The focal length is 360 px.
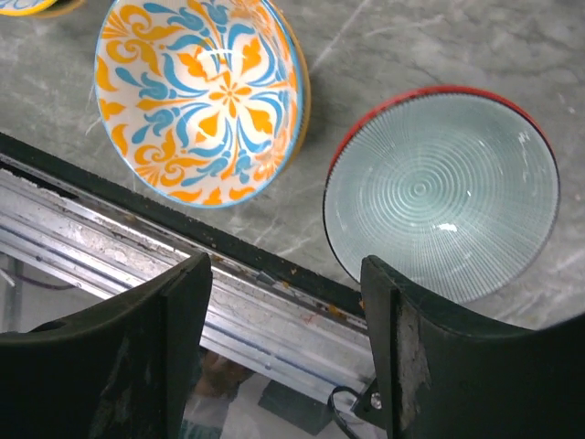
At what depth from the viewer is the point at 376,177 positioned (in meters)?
0.219

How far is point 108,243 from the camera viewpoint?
32.1cm

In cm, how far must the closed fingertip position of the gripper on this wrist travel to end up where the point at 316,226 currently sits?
12.5

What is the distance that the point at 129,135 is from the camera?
0.697 ft

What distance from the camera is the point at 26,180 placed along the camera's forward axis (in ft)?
1.032

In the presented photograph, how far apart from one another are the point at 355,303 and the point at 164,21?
248mm

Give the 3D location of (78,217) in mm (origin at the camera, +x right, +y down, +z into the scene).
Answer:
(-197, 0, 318)

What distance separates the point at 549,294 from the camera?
256 mm

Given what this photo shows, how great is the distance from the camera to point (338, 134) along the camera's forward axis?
0.805 ft

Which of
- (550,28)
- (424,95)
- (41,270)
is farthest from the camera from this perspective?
(41,270)

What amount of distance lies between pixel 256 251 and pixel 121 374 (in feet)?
0.749

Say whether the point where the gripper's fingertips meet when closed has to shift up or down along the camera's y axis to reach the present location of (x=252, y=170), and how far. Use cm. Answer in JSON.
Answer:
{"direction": "up", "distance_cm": 4.4}

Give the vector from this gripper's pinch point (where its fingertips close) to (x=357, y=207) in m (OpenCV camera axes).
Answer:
(0.038, -0.023, 0.064)

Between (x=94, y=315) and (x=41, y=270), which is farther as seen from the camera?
(x=41, y=270)

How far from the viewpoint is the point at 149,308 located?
0.286 ft

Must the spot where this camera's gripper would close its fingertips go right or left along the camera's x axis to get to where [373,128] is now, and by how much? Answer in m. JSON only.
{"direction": "right", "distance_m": 0.039}

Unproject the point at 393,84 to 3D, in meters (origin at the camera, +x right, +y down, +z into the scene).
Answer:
(0.060, -0.084, 0.227)

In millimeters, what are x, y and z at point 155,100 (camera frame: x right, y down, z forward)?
(-91, -74, 226)

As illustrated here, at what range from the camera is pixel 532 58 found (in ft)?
0.679

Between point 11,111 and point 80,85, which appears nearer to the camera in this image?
point 80,85

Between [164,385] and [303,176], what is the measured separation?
185 mm

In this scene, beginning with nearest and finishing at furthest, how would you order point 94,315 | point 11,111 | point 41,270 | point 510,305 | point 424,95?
point 94,315, point 424,95, point 510,305, point 11,111, point 41,270

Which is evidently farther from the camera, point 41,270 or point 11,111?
point 41,270

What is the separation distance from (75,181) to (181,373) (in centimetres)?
27.5

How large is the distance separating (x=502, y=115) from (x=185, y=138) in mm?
183

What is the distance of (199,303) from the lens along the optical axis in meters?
0.130

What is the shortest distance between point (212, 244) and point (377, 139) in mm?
178
